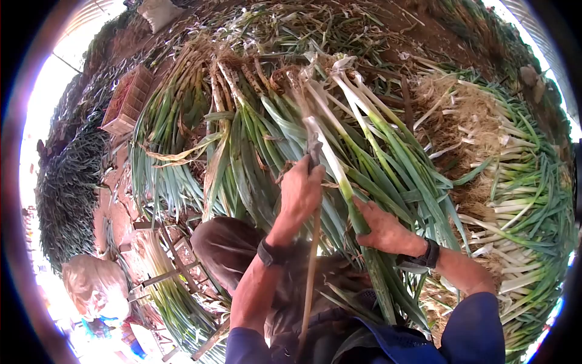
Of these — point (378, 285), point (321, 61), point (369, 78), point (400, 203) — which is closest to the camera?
point (378, 285)

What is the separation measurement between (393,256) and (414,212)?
0.177 meters

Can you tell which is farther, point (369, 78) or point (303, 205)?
point (369, 78)

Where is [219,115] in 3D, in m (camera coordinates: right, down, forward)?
(-0.301, -0.249, 0.585)

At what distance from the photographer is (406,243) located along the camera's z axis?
296 millimetres

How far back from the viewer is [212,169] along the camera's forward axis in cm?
60.2

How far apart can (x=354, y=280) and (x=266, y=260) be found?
32.3cm

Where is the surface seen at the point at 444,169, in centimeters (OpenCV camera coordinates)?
(76.1, -8.4, 79.6)

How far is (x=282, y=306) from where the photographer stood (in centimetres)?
41.0

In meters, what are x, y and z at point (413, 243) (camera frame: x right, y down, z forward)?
(0.204, 0.108, 0.292)

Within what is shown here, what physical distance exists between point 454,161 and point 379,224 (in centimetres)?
76.8

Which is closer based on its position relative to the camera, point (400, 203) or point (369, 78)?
point (400, 203)

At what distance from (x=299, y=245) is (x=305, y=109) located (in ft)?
1.390

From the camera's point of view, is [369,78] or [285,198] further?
[369,78]

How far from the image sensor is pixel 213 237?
0.398 metres

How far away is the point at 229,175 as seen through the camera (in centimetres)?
61.5

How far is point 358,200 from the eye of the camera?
1.352 feet

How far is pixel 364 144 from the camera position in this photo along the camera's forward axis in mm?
612

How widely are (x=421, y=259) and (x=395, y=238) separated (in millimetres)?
72

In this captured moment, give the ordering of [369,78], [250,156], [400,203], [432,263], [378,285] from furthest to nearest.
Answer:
[369,78], [250,156], [400,203], [378,285], [432,263]

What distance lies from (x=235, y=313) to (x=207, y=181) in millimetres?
485

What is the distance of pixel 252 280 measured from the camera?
29.1cm

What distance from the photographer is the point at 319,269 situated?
0.487 m
